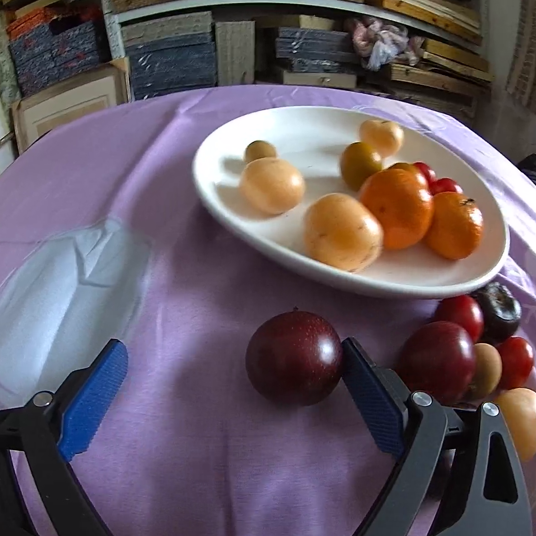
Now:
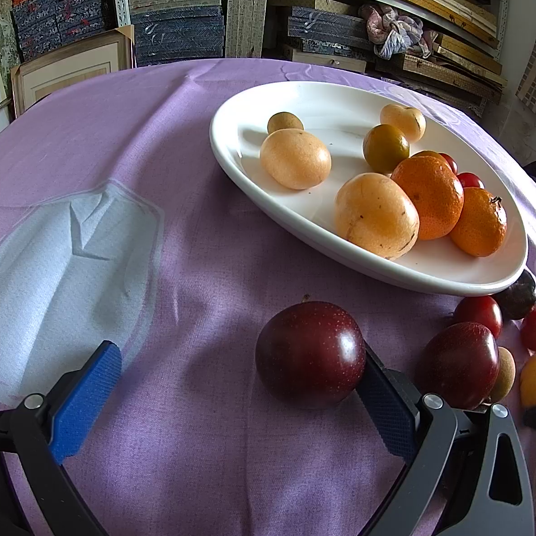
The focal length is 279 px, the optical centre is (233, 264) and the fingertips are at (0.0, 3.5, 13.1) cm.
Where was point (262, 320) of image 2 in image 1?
[242, 333]
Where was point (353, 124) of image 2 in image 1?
[332, 144]
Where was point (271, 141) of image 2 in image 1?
[247, 171]
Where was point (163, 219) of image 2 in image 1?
[153, 249]
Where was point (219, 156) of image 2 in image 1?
[199, 190]
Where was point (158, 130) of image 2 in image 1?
[151, 166]
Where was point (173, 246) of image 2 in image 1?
[161, 272]
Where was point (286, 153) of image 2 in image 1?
[260, 182]
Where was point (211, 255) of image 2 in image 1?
[193, 279]
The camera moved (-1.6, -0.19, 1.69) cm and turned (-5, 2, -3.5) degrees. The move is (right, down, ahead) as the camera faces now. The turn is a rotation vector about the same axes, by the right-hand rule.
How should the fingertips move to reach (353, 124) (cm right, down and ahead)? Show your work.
Same point in image 1: (332, 144)
Lens distortion: too large to triangulate
Depth by eye ~ 23.3 cm
Right of the camera ~ 11.9 cm
Down from the camera ~ -13.8 cm
From the fingertips = (right, down, depth) - fingertips = (11.9, -13.8, 23.3) - (0.0, 3.5, 13.1) = (11.9, -17.3, 10.2) cm
Between the fingers? no
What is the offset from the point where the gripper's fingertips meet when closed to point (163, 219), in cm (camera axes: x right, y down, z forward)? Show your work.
Same point in image 1: (153, 249)
Lens distortion: small
Without the rotation = (153, 249) rotated by (5, -2, 3.5) degrees = (143, 219)
Parallax in x = 143 - 163 = -20 px
Pixels from centre = 143 - 233 = -90 px
Depth = (focal length * move right - pixels from centre * move ahead) / parallax = (279 * (-1.6) - (-90) * 1.69) / (-20) = (-446.4 - (-152.1)) / (-20) = -294.3 / (-20) = 14.7 cm
Right of the camera = (x - centre x) * depth / focal length = (163 - 233) * 14.7 / 279 = -3.7 cm
Down from the camera = (y - centre y) * depth / focal length = (219 - 264) * 14.7 / 279 = -2.4 cm
From the fingertips = (right, down, depth) - fingertips = (-3.7, -2.4, 14.7) - (0.0, 3.5, 13.1) = (-3.7, -5.9, 1.6) cm
Between the fingers? no
